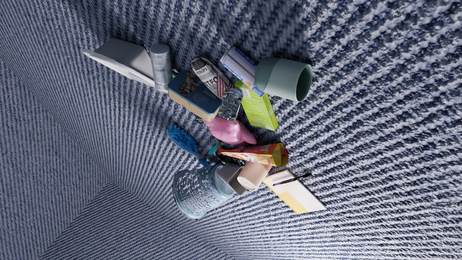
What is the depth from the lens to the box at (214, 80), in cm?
91.9
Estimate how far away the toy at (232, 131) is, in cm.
107.3
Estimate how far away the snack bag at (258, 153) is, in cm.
106.3
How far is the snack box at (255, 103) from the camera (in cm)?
91.3
